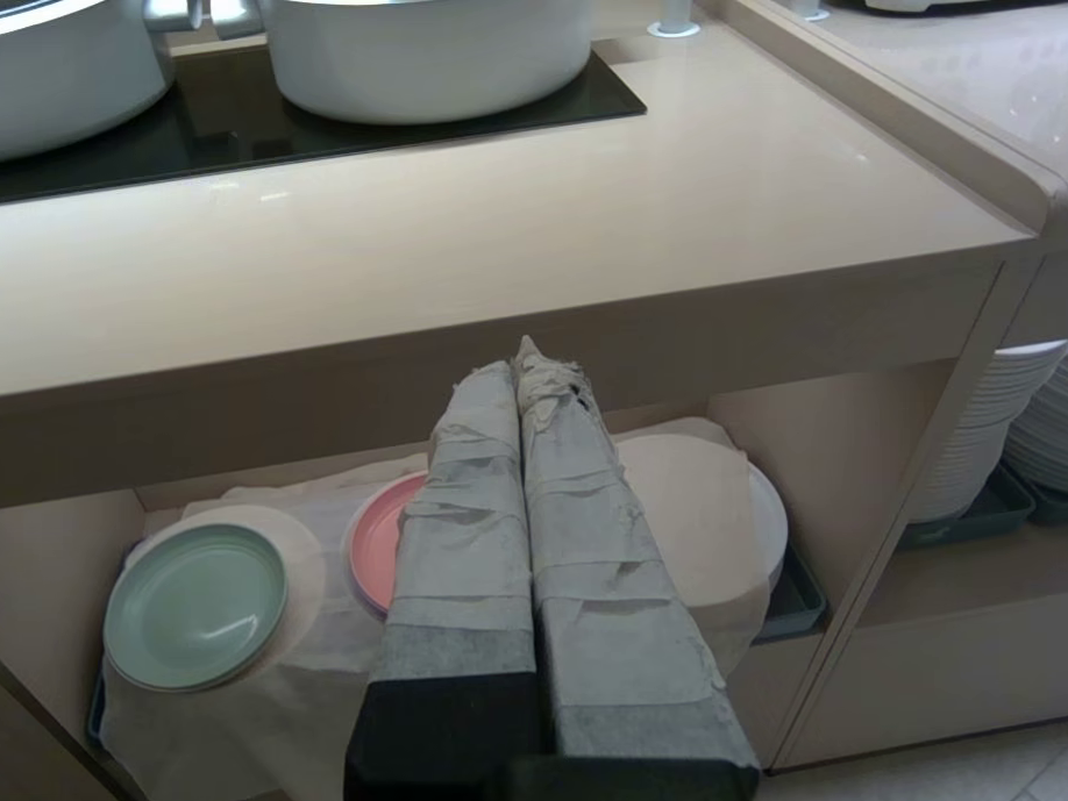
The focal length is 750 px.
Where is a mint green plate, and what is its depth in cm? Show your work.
Location: (196, 608)
Edge pixels: (143, 686), (248, 529)
Size in the image = sqrt((248 - 143)**2 + (686 - 529)**2) = 189 px
Actual size ~ 18.8 cm
Depth = focal length * actual size / size in the image = 750 * 18.8 / 189 = 74.6 cm
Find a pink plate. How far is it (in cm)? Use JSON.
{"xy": [371, 542], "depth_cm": 81.8}
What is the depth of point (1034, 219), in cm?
46.1
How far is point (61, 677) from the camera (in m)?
0.70
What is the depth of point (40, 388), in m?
0.43
